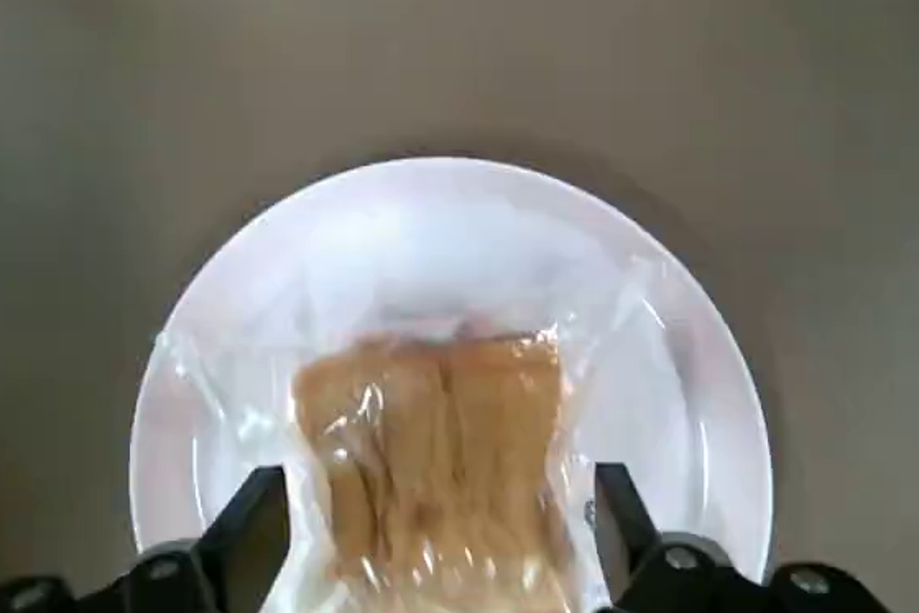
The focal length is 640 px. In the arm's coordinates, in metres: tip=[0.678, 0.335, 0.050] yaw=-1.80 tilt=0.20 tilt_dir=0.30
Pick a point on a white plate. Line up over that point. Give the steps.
White plate: at (444, 206)
Going straight down, the gripper lands at: (459, 452)
Offset right in the image ≈ -0.005 m
Offset up in the image ≈ 0.071 m
Image right, in the arm's axes = (cos(yaw), sin(yaw)) = (cos(-1.80), sin(-1.80)) = (-0.227, -0.974)
Image up, in the arm's axes = (-sin(yaw), cos(yaw)) = (0.974, -0.227)
Move = offset right × image right + offset up × image up = -0.005 × (-0.227, -0.974) + 0.071 × (0.974, -0.227) = (0.070, -0.011) m
Target = tip + move = (0.678, 0.335) + (0.070, -0.011) = (0.748, 0.324) m
Distance to move = √(0.070² + (-0.011)²) = 0.071 m
Already lined up (within 0.02 m)? 0.071 ≥ 0.02, so no
